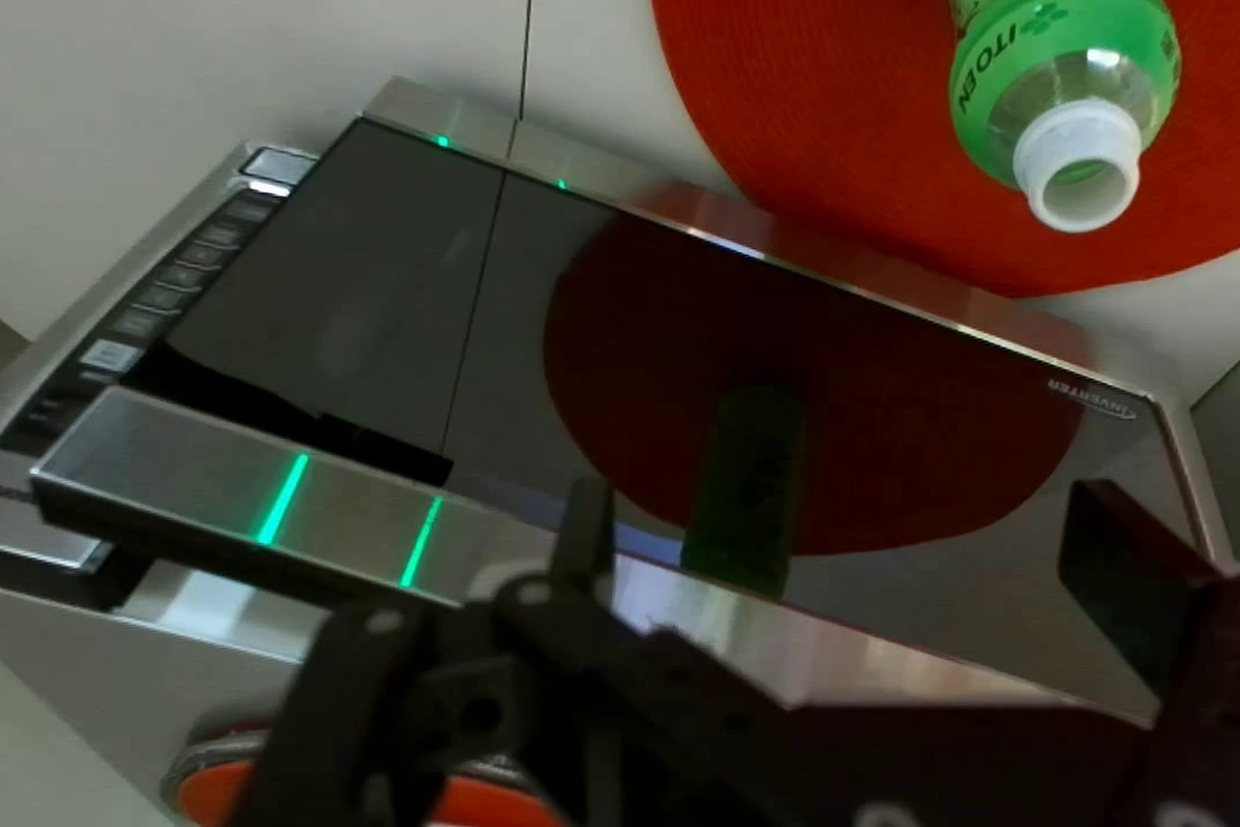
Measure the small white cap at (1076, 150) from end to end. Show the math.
Actual span ≈ 3.5 cm
Edge pixels: (1076, 100), (1076, 231)
Span in the image = 231 - 100 = 131 px
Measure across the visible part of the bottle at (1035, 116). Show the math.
Actual span ≈ 6.1 cm
Edge pixels: (952, 116), (1167, 116)
Span in the image = 1167 - 952 = 215 px
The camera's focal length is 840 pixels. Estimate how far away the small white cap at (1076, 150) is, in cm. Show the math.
Depth = focal length × actual span / span in the image = 840 × 3.5 / 131 = 22.4 cm
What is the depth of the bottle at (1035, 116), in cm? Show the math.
Depth = focal length × actual span / span in the image = 840 × 6.1 / 215 = 23.8 cm
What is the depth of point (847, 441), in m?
0.386
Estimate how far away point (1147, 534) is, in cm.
13.4
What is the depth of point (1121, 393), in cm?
45.9
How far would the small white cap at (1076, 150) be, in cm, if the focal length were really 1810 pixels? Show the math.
Depth = focal length × actual span / span in the image = 1810 × 3.5 / 131 = 48.4 cm
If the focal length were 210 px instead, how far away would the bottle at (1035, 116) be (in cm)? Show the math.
Depth = focal length × actual span / span in the image = 210 × 6.1 / 215 = 6.0 cm
